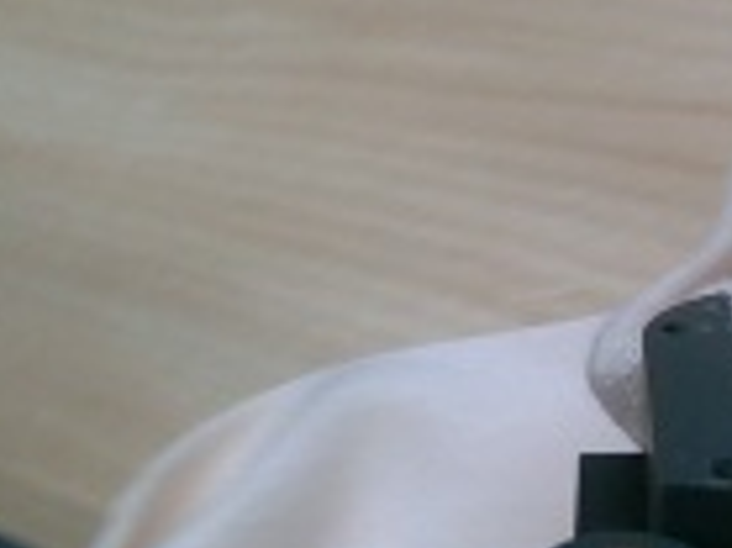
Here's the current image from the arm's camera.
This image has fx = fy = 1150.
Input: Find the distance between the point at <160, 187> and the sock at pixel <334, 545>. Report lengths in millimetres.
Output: 98 millimeters.
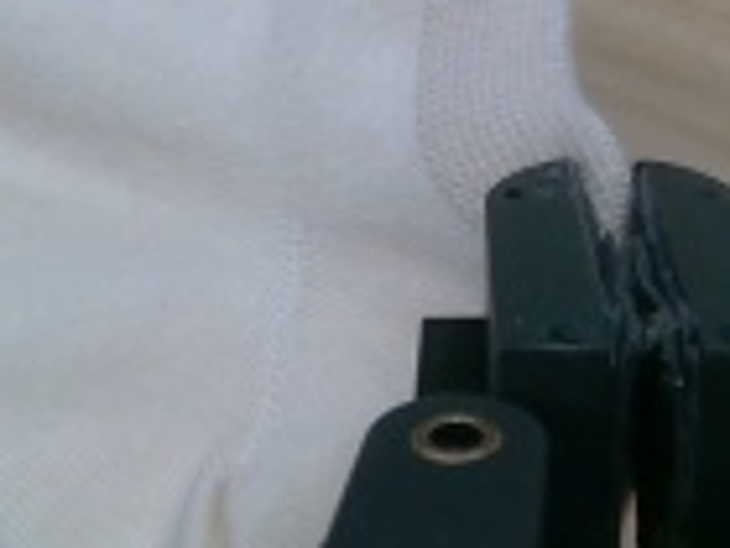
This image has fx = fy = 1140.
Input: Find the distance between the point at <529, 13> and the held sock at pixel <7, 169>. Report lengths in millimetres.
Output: 62 millimeters.
